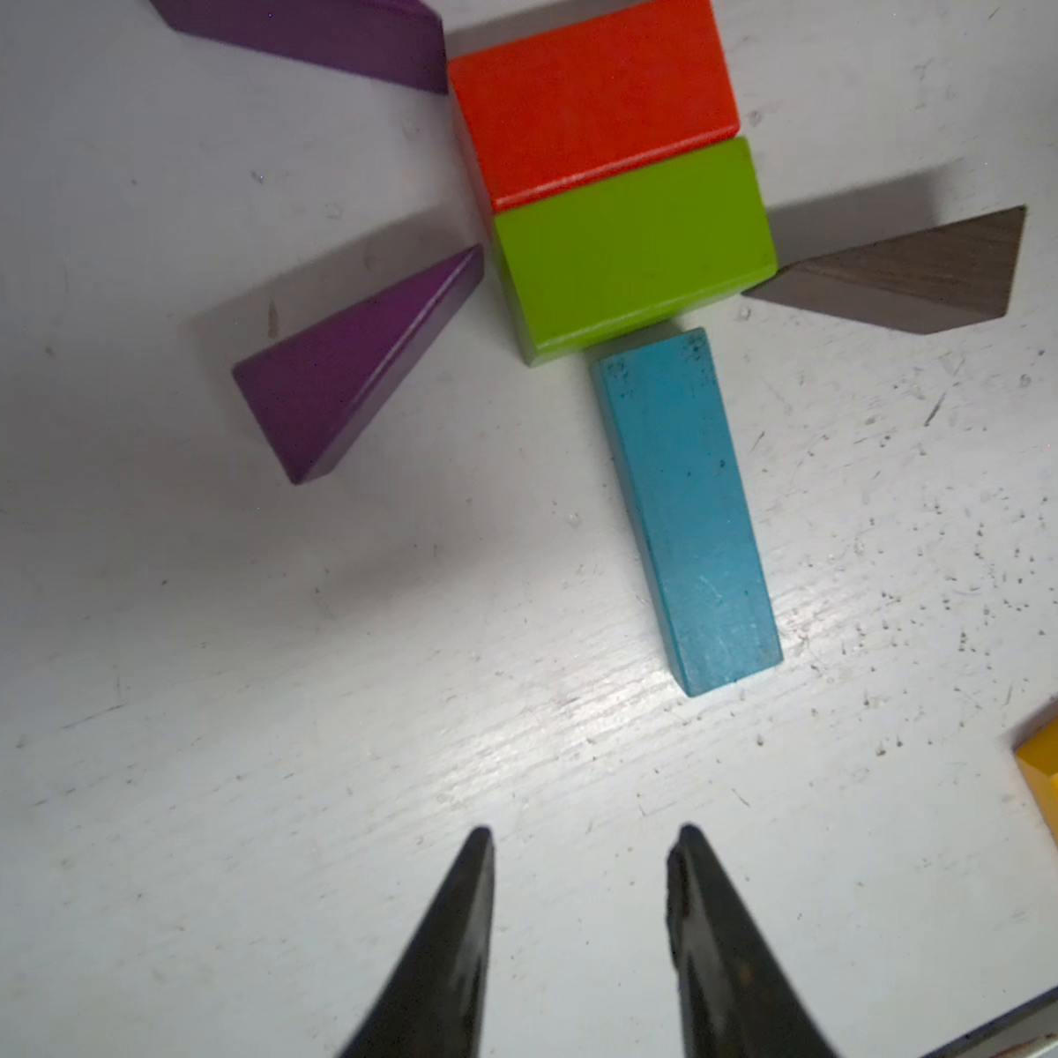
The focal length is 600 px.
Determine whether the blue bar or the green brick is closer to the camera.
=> green brick
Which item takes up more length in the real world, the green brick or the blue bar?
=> blue bar
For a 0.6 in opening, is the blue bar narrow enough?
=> No
